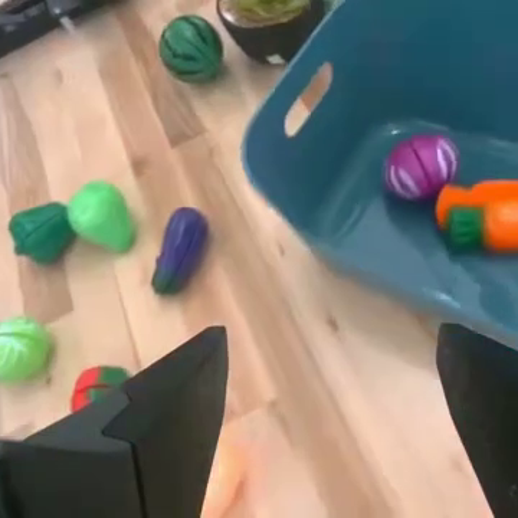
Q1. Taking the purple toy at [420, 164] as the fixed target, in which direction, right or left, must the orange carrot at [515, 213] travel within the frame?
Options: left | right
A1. left

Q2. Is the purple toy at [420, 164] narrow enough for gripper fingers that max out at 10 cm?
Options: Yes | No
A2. Yes

